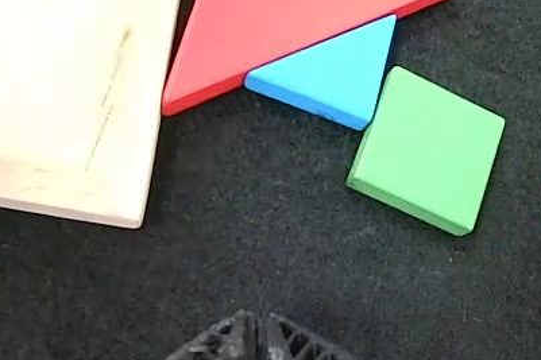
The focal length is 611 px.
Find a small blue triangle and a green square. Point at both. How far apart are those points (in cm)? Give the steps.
Small blue triangle: at (332, 73), depth ≈ 16.5 cm
Green square: at (426, 151), depth ≈ 16.4 cm
Difference in the image plane ≈ 3.3 cm
Depth difference = 16.5 − 16.4 = 0.1 cm
Straight-line distance = √(difference in the image plane² + depth difference²) = √(3.3² + 0.1²) = 3.3 cm
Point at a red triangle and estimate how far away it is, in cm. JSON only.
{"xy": [300, 0], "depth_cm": 16.8}
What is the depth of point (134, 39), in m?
0.15
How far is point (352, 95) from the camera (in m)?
0.17
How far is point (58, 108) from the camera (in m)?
0.15
